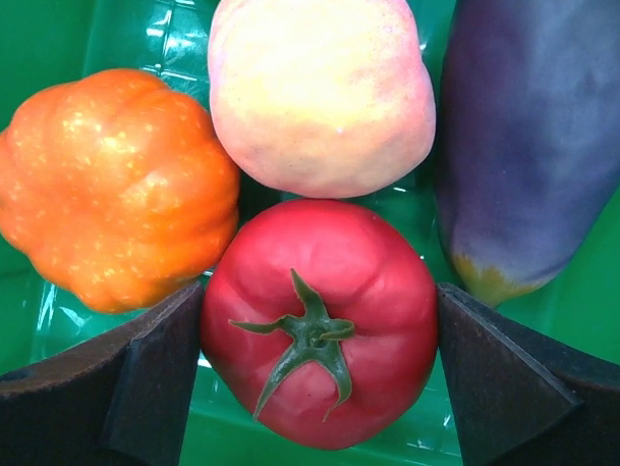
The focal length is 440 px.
- width of the red tomato: 2.8 inches
- lens-to-red tomato distance: 4.7 inches
